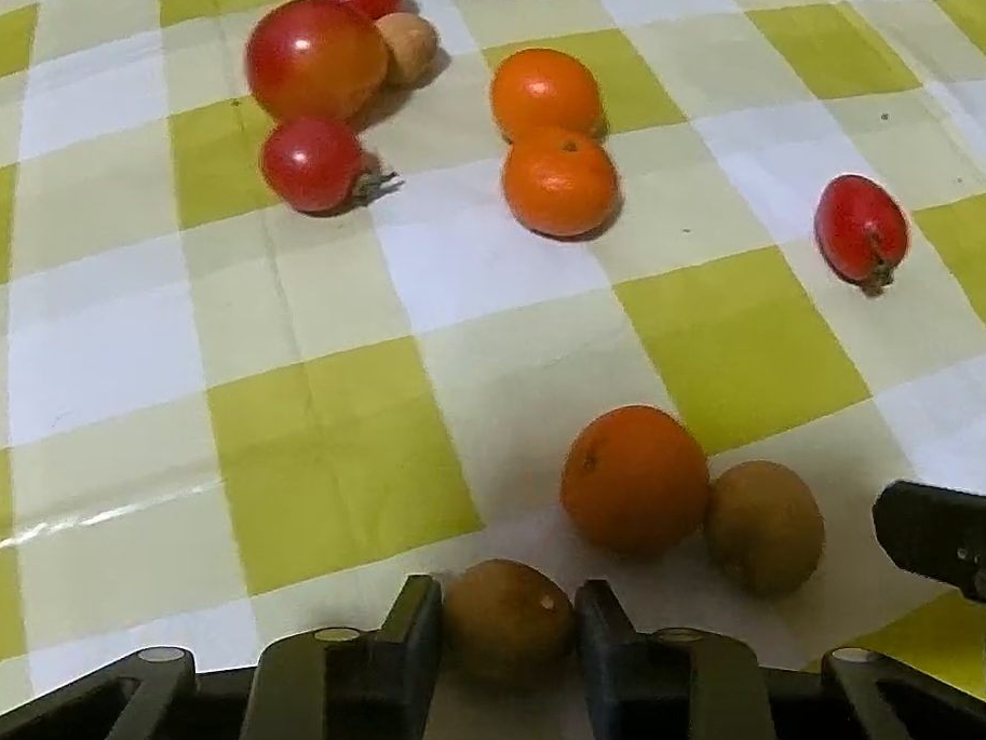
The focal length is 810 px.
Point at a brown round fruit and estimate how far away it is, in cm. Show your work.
Pixel: (764, 520)
Edges: (765, 461), (765, 597)
Apparent size = 597 - 461 = 136 px
Real size ≈ 3.0 cm
Distance = focal length · real size / apparent size = 810 · 3.0 / 136 = 17.9 cm
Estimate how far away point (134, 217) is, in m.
0.22
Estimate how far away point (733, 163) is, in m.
0.25
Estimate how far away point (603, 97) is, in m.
0.26
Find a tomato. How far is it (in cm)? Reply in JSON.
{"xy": [313, 56], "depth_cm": 21.3}
